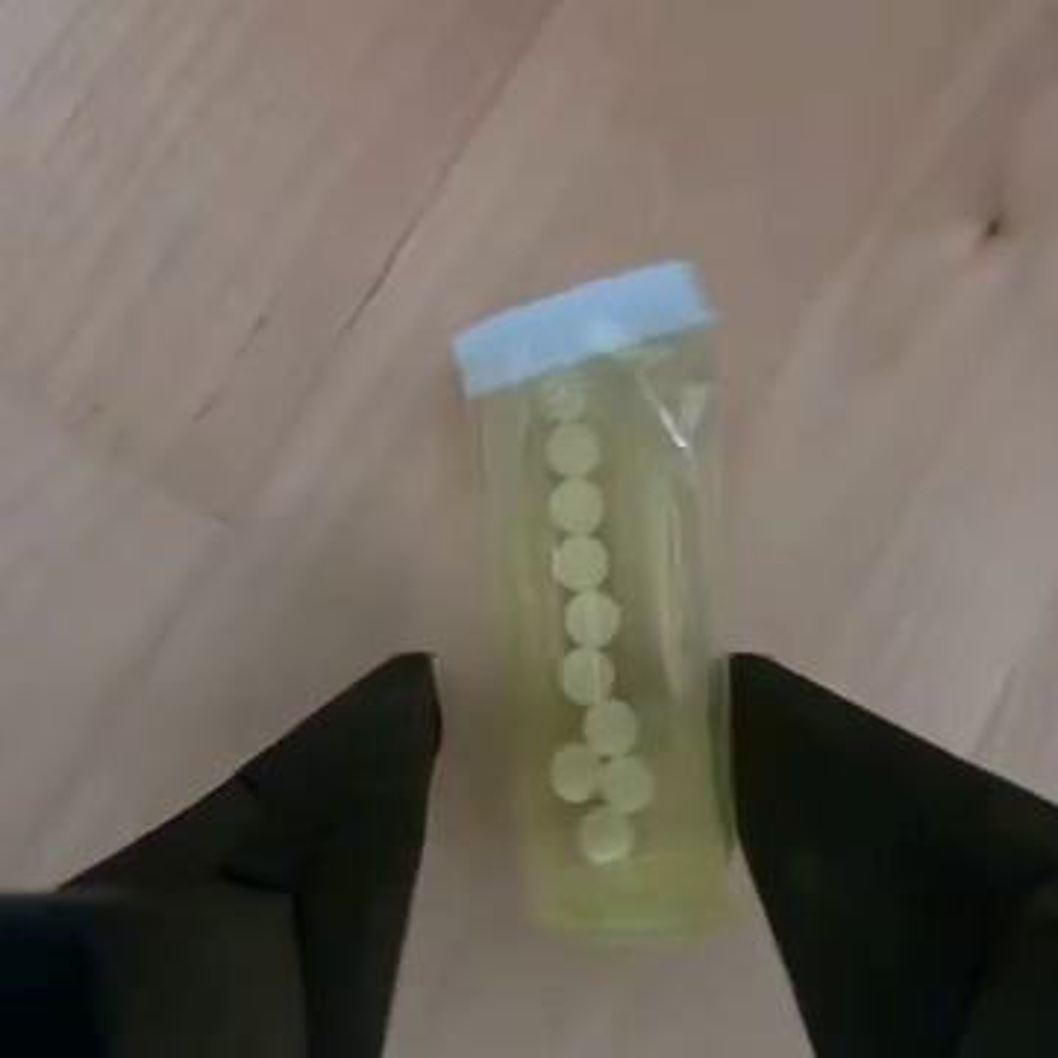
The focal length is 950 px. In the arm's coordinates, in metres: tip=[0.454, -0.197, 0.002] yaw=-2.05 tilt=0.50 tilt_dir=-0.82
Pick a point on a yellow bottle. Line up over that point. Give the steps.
Yellow bottle: at (606, 615)
Going straight down, the gripper lands at: (563, 704)
Gap right in the picture ≈ 0.005 m
Gap up in the picture ≈ 0.010 m
Picture right, in the arm's axes = (cos(yaw), sin(yaw)) = (cos(-2.05), sin(-2.05)) = (-0.461, -0.887)
Picture up, in the arm's axes = (-sin(yaw), cos(yaw)) = (0.887, -0.461)
Move = gap right × picture right + gap up × picture up = 0.005 × (-0.461, -0.887) + 0.010 × (0.887, -0.461) = (0.007, -0.009) m
New position = tip + move = (0.454, -0.197) + (0.007, -0.009) = (0.461, -0.206) m
Length of the move = √(0.007² + (-0.009)²) = 0.011 m
Lined up already (within 0.02 m)? 0.011 < 0.02, so yes
